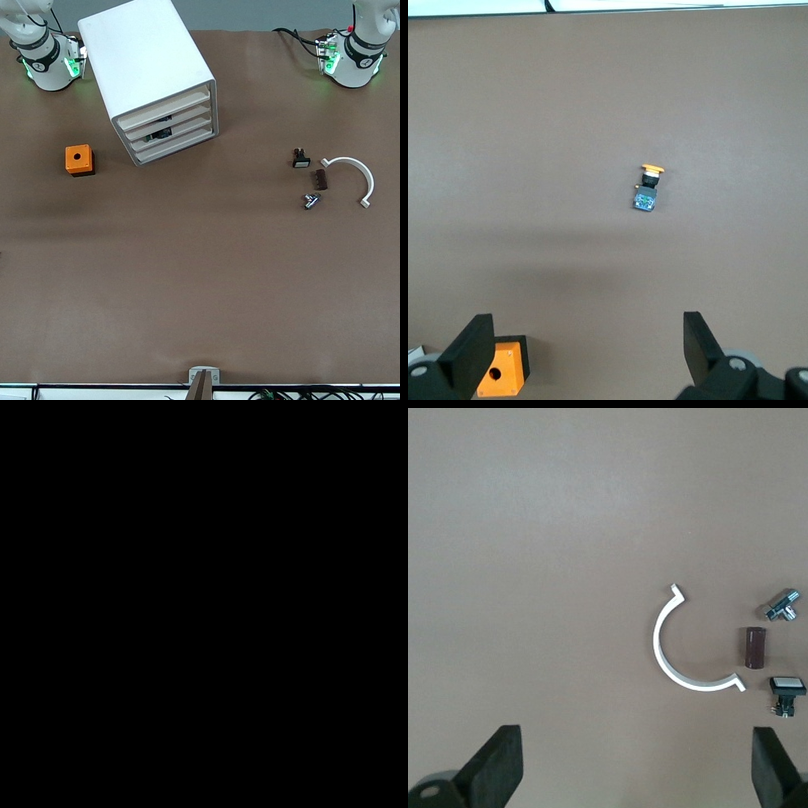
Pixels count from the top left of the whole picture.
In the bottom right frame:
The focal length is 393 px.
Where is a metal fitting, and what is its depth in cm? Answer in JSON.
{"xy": [781, 603], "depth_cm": 59.1}
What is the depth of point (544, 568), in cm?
62.5
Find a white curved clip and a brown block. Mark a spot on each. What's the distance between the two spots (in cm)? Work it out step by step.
White curved clip: pixel (670, 671), depth ≈ 61.7 cm
Brown block: pixel (753, 644), depth ≈ 60.1 cm
Gap across the image ≈ 13.5 cm
Depth gap = 61.7 - 60.1 = 1.6 cm
Straight-line distance = √(gap across the image² + depth gap²) = √(13.5² + 1.6²) = 13.6 cm
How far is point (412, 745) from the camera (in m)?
0.69
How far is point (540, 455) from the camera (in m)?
0.60
